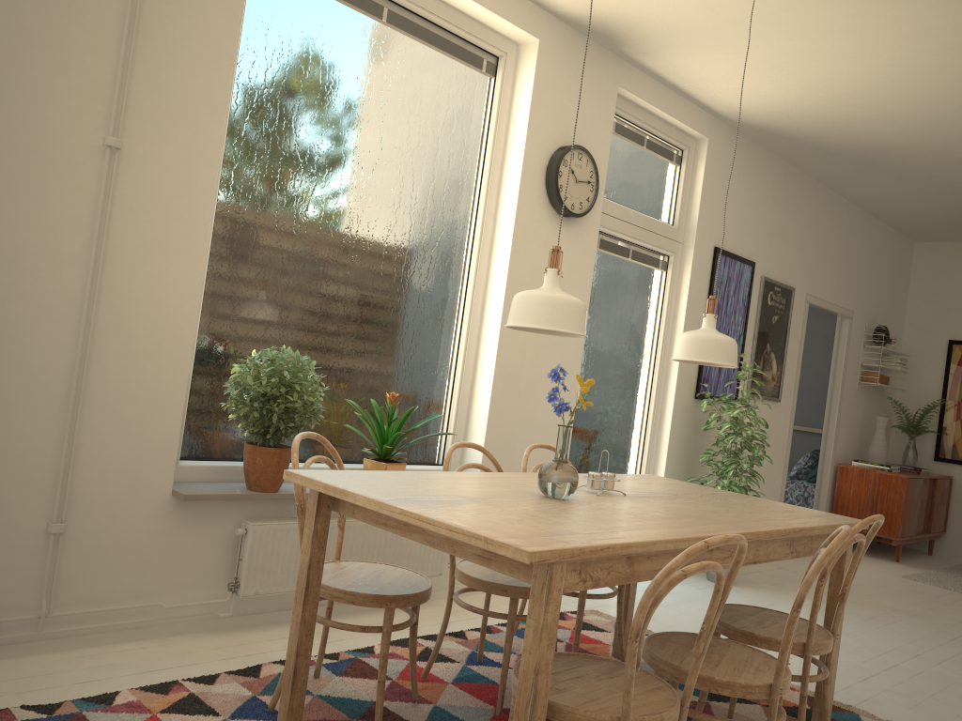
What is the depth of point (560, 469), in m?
2.355
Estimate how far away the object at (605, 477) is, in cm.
267.2
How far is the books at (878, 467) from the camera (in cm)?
701.5
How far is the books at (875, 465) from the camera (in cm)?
702.1
